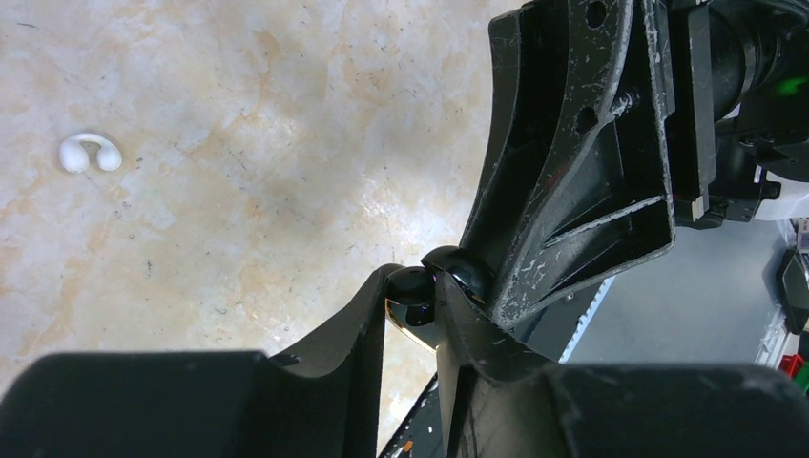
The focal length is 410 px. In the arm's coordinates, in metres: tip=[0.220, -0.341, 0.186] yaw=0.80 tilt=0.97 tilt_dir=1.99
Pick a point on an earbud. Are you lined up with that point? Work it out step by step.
Earbud: pixel (74, 157)
Spot straight below the gripper: (411, 282)
Gap right in the picture: about -0.126 m
Gap up in the picture: about 0.057 m
Picture right, in the arm's axes = (cos(yaw), sin(yaw)) = (cos(0.80), sin(0.80)) = (0.697, 0.717)
Picture up, in the arm's axes = (-sin(yaw), cos(yaw)) = (-0.717, 0.697)
Move = gap right * picture right + gap up * picture up = -0.126 * (0.697, 0.717) + 0.057 * (-0.717, 0.697) = (-0.129, -0.051) m
Goal = tip + move = (0.220, -0.341) + (-0.129, -0.051) = (0.091, -0.392) m
Length of the move = sqrt((-0.129)^2 + (-0.051)^2) = 0.139 m
Lined up (within 0.02 m)? 0.139 >= 0.02, so no
